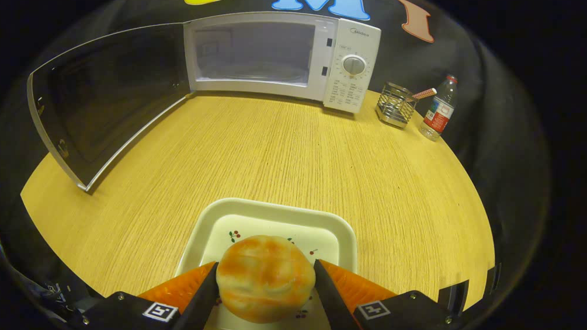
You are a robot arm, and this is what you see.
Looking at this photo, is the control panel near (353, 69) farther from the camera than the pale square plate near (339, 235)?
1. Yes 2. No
1.
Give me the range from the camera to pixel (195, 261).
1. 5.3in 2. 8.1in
1.
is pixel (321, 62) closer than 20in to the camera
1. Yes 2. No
1.
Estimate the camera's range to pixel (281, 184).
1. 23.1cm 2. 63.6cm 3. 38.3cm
1.
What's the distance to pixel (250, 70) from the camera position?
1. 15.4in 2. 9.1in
1.
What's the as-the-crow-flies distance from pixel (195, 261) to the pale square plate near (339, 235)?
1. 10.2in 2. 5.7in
2.
